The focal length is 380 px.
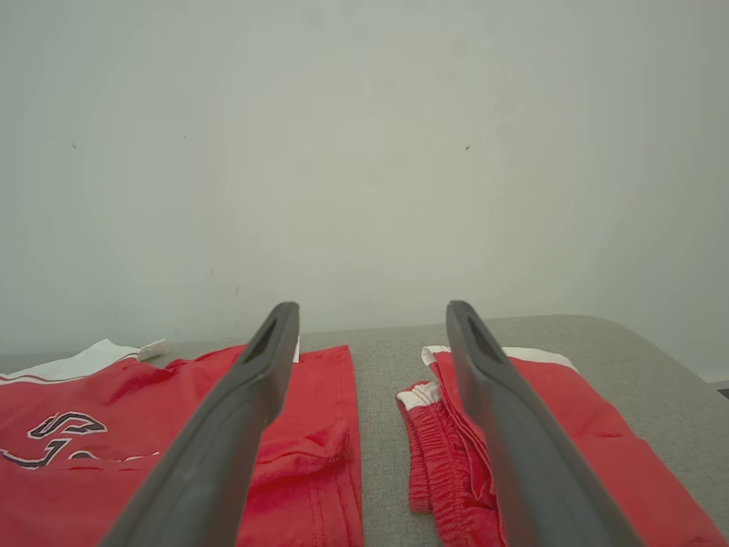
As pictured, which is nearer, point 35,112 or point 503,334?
point 503,334

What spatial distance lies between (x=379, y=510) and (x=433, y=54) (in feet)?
1.681

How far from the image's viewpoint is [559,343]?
398 millimetres

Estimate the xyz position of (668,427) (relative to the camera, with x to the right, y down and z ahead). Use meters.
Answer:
(0.241, 0.122, 0.277)

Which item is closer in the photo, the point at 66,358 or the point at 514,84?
the point at 66,358

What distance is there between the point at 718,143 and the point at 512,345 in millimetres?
490

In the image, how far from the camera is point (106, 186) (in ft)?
1.782

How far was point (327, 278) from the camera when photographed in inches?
23.50

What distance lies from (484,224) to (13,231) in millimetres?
715

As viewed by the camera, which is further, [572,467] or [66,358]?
[66,358]

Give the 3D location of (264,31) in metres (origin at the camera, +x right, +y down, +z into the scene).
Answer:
(-0.128, -0.310, 0.473)

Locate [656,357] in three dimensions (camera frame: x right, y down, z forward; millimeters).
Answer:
(309, 89, 373)

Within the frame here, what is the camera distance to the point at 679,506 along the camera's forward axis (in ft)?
0.622

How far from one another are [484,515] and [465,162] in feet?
1.499

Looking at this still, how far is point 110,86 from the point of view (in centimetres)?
49.6

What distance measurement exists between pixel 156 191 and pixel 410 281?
40.0 centimetres

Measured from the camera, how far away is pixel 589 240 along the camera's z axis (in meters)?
0.576

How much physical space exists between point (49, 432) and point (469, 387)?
355mm

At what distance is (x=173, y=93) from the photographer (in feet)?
1.638

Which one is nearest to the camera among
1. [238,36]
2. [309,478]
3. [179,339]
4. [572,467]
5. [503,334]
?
[572,467]

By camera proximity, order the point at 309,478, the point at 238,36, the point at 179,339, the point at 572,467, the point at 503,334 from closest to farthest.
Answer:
1. the point at 572,467
2. the point at 309,478
3. the point at 503,334
4. the point at 238,36
5. the point at 179,339

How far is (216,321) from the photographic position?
0.626 meters

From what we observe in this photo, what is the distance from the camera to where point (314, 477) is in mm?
235
